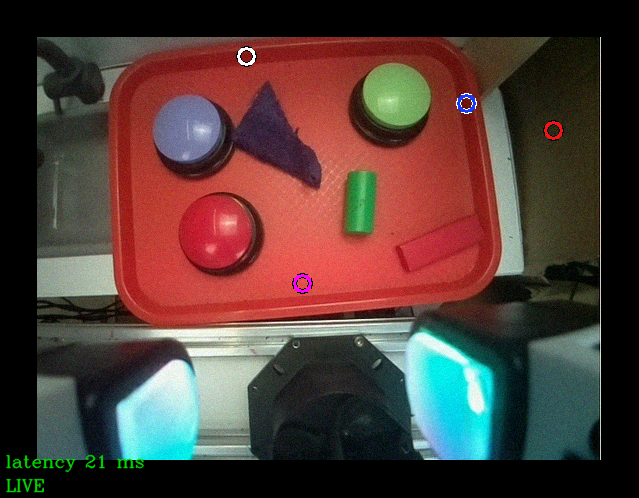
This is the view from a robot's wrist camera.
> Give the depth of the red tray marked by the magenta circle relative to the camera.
30.4 centimetres
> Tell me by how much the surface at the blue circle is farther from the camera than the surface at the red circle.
4.3 centimetres
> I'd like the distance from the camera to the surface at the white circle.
31.3 centimetres
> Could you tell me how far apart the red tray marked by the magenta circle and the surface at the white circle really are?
25.9 centimetres
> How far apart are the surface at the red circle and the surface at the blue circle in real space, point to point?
9.5 centimetres
